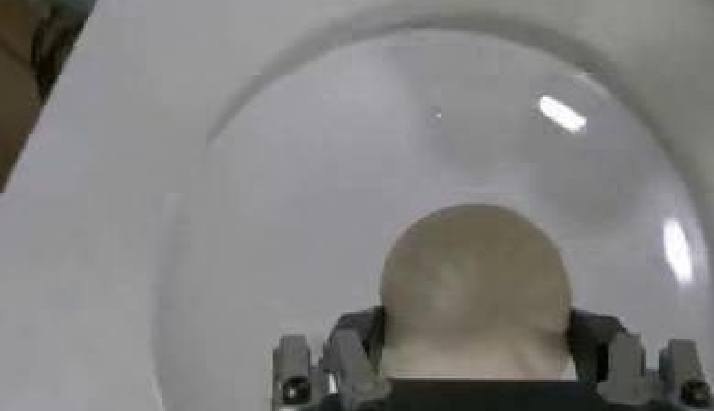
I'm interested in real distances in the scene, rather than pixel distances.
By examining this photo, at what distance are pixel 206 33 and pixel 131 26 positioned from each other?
4.3 cm

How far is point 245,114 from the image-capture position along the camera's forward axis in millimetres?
354

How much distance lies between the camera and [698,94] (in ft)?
1.137

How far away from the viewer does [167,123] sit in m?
0.371

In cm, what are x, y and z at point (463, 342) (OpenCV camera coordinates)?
(3.8, 4.8, 21.0)

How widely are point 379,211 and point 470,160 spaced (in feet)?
0.207

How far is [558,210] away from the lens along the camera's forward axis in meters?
0.354

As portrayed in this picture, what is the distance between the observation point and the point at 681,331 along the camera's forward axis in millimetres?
351

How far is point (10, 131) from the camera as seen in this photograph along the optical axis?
1110mm

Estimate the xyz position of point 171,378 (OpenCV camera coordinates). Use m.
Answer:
(-0.107, 0.102, 0.379)

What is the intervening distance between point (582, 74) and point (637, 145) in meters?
0.054

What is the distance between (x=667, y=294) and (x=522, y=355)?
0.195m

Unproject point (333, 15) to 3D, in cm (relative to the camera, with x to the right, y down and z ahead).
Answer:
(-1.3, -11.3, 36.0)

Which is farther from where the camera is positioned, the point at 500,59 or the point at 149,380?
the point at 149,380

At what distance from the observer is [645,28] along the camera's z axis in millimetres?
346

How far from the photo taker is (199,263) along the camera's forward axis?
37.3cm

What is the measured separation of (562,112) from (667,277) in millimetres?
122

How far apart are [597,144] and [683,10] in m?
0.104

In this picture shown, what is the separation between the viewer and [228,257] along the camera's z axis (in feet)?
1.221
